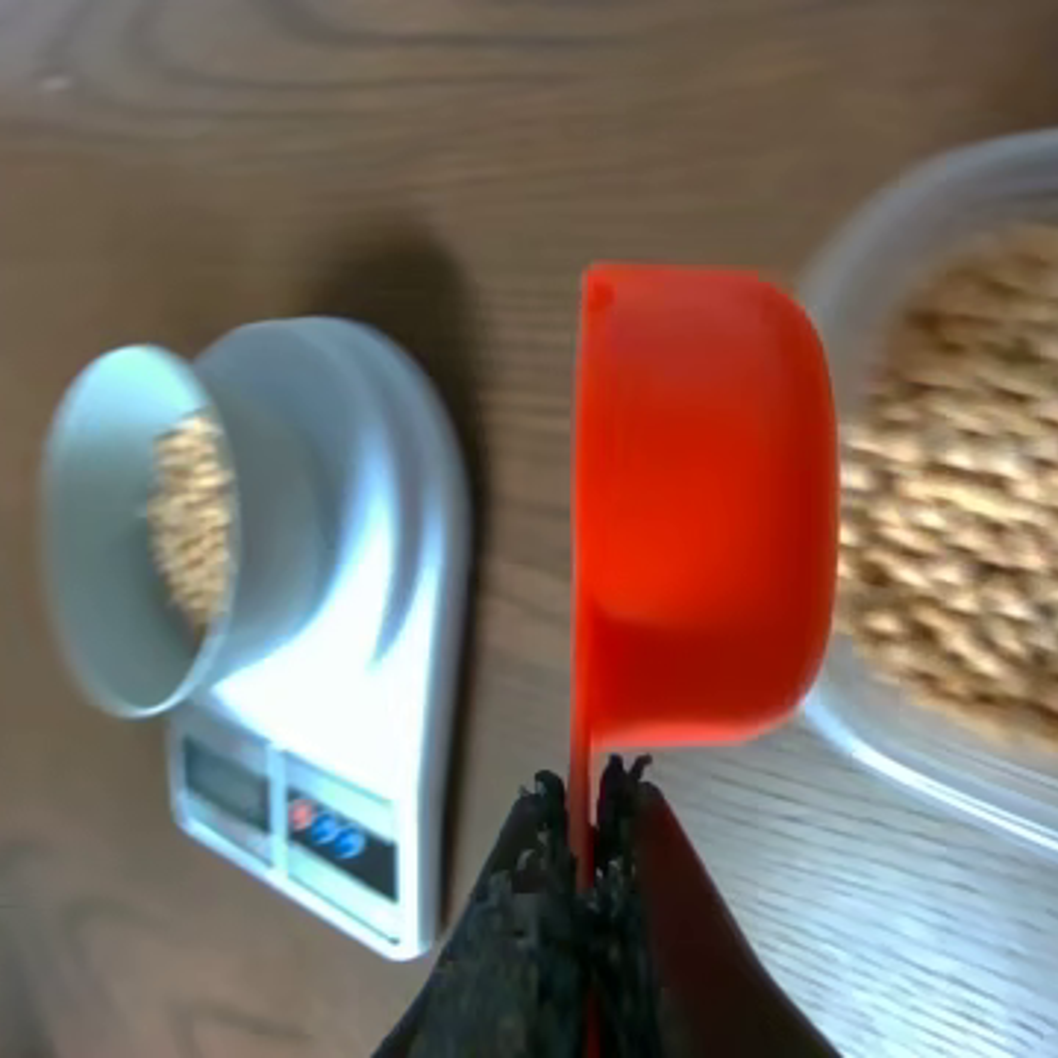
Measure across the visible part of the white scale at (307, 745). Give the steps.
Physical span ≈ 22.2 cm
Edge pixels: (297, 901), (345, 321)
Span in the image = √((345 − 297)² + (901 − 321)²) = 582 px
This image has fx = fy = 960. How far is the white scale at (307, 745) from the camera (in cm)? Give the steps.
Distance from the camera = focal length × physical span / span in the image = 960 × 22.2 / 582 = 36.6 cm
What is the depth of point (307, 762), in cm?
35.5
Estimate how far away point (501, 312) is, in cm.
32.1
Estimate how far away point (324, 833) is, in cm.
35.4
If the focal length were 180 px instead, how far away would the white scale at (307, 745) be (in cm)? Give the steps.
Distance from the camera = focal length × physical span / span in the image = 180 × 22.2 / 582 = 6.9 cm
